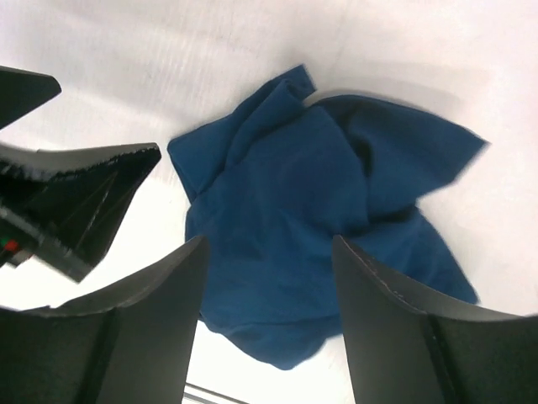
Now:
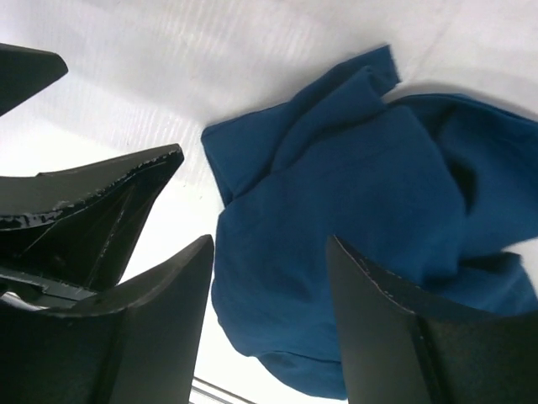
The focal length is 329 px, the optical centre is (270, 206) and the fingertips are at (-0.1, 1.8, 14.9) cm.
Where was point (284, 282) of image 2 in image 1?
[240, 250]
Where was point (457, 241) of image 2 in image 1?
[365, 200]
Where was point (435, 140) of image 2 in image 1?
[344, 130]
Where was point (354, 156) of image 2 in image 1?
[284, 145]
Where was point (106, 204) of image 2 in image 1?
[93, 185]
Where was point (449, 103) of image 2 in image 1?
[352, 102]
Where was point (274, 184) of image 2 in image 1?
[228, 177]
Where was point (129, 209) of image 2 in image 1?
[113, 191]
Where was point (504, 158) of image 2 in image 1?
[395, 138]
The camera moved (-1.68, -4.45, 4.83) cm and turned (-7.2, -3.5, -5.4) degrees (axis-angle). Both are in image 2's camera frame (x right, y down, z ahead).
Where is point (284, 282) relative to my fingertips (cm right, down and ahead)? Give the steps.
Match in image 1: (240, 250)
Lens distortion: small
Without the rotation = (240, 250) rotated by (7.2, 3.5, 5.4) degrees = (258, 206)
Parallax in y = 206 - 282 = -76 px
Pixels from centre = 206 - 206 = 0 px
Depth = (focal length * move down - pixels from centre * move ahead) / parallax = (329 * (-4.45) - 0 * 4.83) / (-76) = (-1464.05 - 0) / (-76) = -1464.05 / (-76) = 19.3 cm
Right of the camera = (x - centre x) * depth / focal length = (284 - 270) * 19.3 / 329 = 0.8 cm
Down from the camera = (y - centre y) * depth / focal length = (282 - 206) * 19.3 / 329 = 4.5 cm
Offset = (right, down, depth) - fingertips = (0.8, 4.5, 19.3) - (-0.1, 1.8, 14.9) = (0.9, 2.7, 4.4) cm
Is that point where the fingertips would close? no
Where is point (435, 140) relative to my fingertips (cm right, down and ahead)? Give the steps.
Match in image 1: (344, 130)
Lens distortion: small
Without the rotation = (344, 130) rotated by (7.2, 3.5, 5.4) degrees = (378, 92)
Parallax in x = 378 - 435 = -57 px
Pixels from centre = 378 - 270 = 108 px
Depth = (focal length * move right - pixels from centre * move ahead) / parallax = (329 * (-1.68) - 108 * 4.83) / (-57) = (-552.72 - 521.64) / (-57) = -1074.36 / (-57) = 18.8 cm
Right of the camera = (x - centre x) * depth / focal length = (435 - 270) * 18.8 / 329 = 9.4 cm
Down from the camera = (y - centre y) * depth / focal length = (140 - 206) * 18.8 / 329 = -3.8 cm
Offset = (right, down, depth) - fingertips = (9.4, -3.8, 18.8) - (-0.1, 1.8, 14.9) = (9.5, -5.6, 3.9) cm
Is that point where the fingertips would close? no
